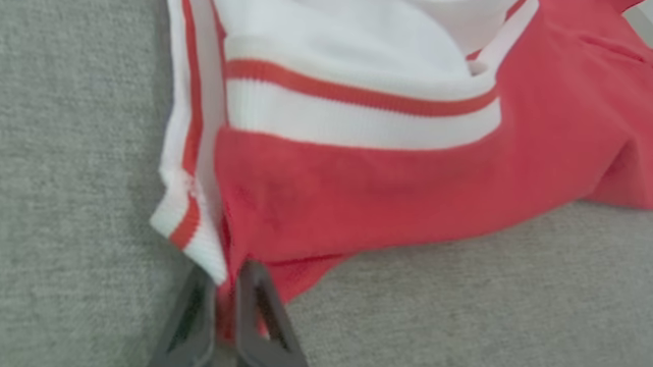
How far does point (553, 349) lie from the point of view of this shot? 16.7 cm.
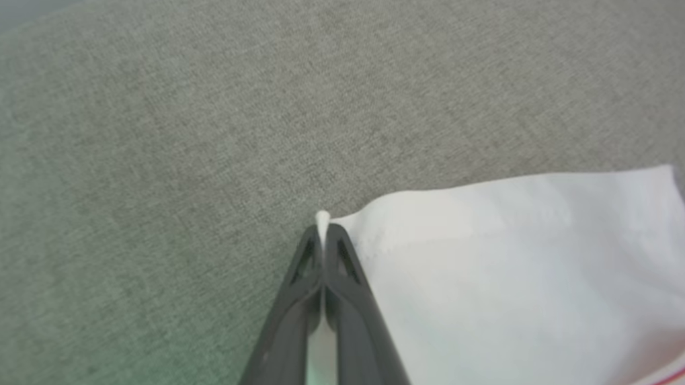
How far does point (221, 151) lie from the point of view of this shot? 10.0 cm.
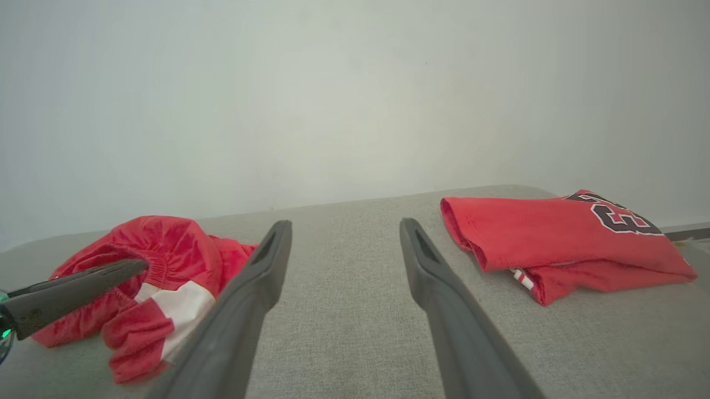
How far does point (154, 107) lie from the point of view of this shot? 58.1 cm.
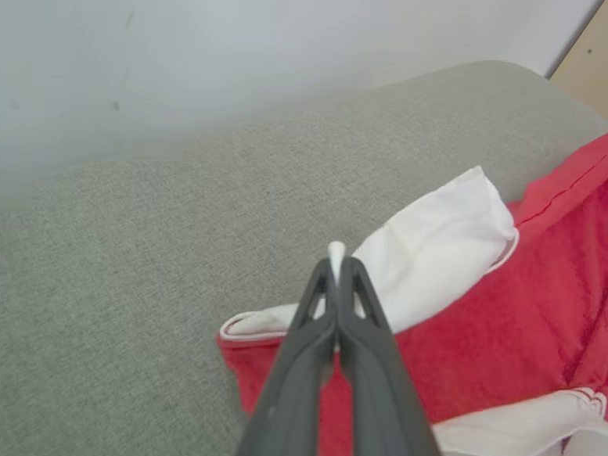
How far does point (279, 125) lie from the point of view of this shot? 33.3 cm.
